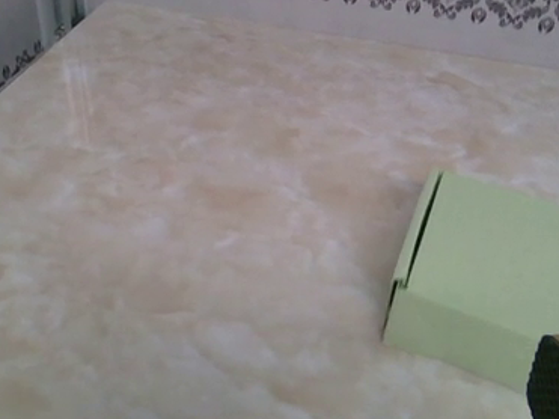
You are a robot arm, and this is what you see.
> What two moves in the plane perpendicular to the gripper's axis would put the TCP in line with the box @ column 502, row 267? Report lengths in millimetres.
right 134 and down 116
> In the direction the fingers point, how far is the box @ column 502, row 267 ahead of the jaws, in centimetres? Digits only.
17.4
